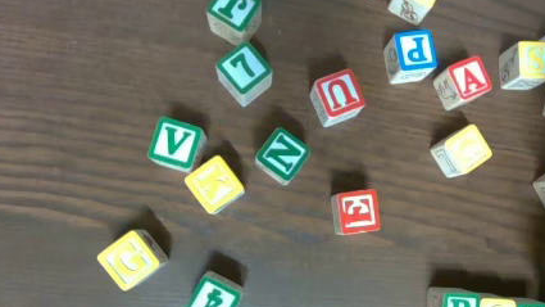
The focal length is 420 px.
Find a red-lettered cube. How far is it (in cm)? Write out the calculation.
Location: (355, 207)
Edges: (334, 215), (379, 209)
Apparent size = √((379 − 334)² + (215 − 209)²) = 45 px
Actual size ≈ 3.3 cm
Distance = focal length × actual size / apparent size = 420 × 3.3 / 45 = 30.8 cm
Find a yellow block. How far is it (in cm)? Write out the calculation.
Location: (213, 183)
Edges: (200, 166), (228, 203)
Apparent size = √((228 − 200)² + (203 − 166)²) = 46 px
Actual size ≈ 3.2 cm
Distance = focal length × actual size / apparent size = 420 × 3.2 / 46 = 29.2 cm
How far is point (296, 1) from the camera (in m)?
0.337
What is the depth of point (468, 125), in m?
0.354
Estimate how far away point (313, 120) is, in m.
0.334
